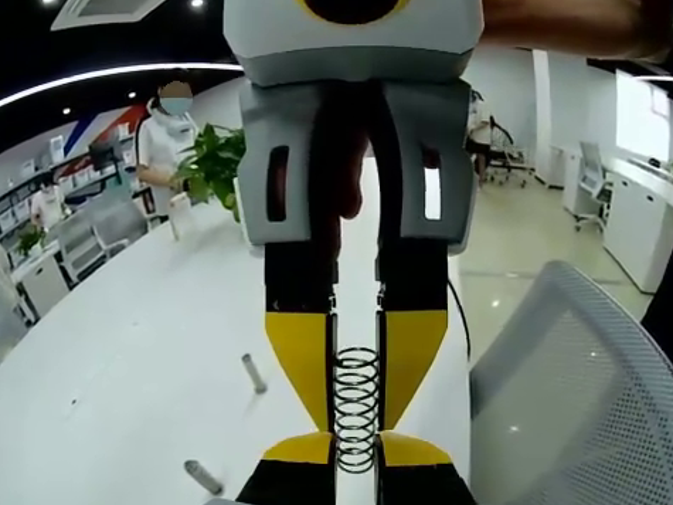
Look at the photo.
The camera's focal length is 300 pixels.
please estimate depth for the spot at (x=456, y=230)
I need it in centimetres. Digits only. 9.3
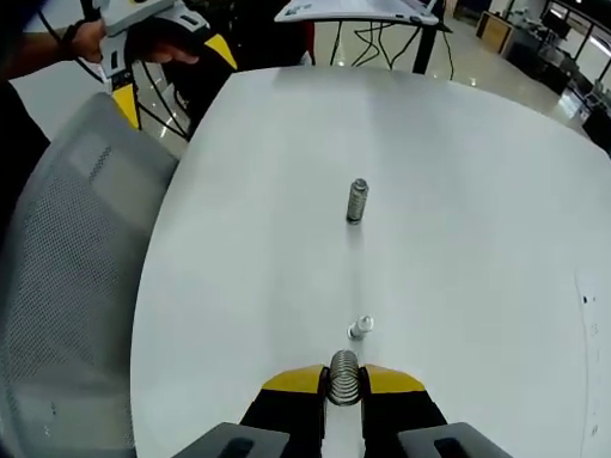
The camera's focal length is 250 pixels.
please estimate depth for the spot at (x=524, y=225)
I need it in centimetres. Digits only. 24.1
